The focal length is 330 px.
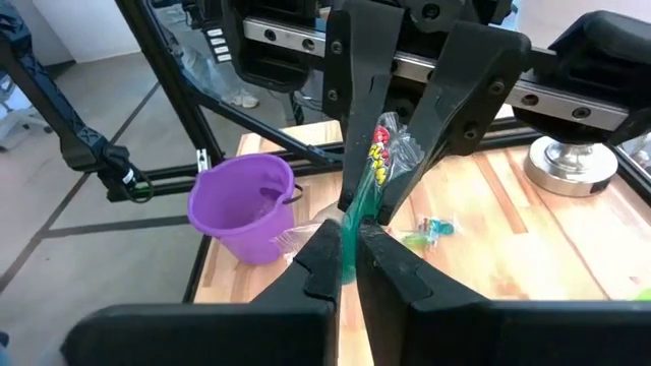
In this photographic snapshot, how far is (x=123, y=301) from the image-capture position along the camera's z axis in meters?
1.584

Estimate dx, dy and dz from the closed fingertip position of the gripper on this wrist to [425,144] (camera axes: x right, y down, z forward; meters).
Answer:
(0.023, -0.031, 0.000)

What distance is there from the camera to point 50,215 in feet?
7.261

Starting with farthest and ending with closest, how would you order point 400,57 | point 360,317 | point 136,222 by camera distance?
1. point 136,222
2. point 360,317
3. point 400,57

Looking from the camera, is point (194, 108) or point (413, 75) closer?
point (413, 75)

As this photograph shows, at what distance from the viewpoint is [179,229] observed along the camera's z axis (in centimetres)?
187.6

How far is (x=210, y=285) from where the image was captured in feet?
1.788

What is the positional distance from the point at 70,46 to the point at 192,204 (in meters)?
5.088

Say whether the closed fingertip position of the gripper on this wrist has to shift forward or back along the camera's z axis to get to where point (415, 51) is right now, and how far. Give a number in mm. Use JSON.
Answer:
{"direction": "forward", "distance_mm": 35}

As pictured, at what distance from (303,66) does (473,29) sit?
0.089 m

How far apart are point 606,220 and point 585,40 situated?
0.513 metres

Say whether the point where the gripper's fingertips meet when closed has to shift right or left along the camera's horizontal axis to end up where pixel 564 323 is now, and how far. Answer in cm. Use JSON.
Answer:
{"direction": "right", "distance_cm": 1.6}

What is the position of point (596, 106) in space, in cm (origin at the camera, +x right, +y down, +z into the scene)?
(11.3, -3.1, 13.6)

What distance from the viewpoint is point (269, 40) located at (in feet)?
0.528

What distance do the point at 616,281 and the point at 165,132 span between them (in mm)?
2927

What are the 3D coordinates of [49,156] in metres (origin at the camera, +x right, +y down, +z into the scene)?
(-2.391, -0.224, 2.851)

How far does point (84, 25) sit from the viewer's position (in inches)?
158.89

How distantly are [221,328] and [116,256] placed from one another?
214.2 centimetres

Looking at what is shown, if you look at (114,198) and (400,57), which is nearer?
(400,57)

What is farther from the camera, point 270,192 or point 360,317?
point 270,192

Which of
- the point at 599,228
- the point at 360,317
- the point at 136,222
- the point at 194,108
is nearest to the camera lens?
the point at 360,317

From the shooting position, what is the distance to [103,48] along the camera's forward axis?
4.238 meters

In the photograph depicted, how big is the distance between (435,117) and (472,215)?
49.0 centimetres

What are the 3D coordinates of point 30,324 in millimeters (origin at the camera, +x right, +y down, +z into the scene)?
(-1415, 688, 1580)

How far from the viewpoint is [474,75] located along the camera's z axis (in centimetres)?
11.8

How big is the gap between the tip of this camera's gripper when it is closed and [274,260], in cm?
46.8

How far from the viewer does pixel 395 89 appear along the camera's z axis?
162 mm
